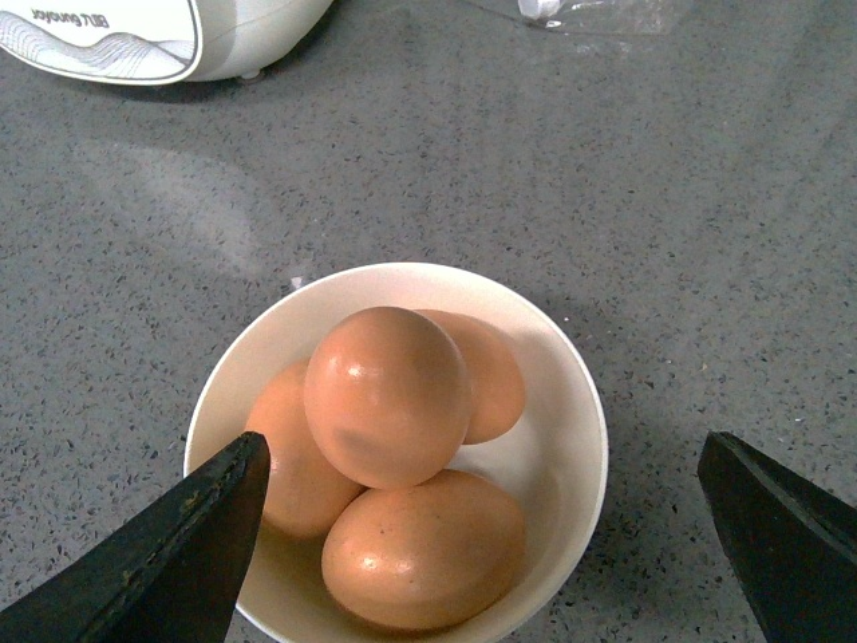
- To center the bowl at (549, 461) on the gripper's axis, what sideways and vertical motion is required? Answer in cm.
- To line the gripper up with the bowl at (549, 461) in its own frame, it should move 3.0 cm to the right and 5.0 cm down.
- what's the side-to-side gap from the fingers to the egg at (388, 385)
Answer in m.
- Estimate: 0.017 m to the left.
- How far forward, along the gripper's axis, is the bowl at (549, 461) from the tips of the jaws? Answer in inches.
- About 1.9 in, forward only.
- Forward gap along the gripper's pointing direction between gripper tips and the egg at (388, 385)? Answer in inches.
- 0.8 in along the approach axis.
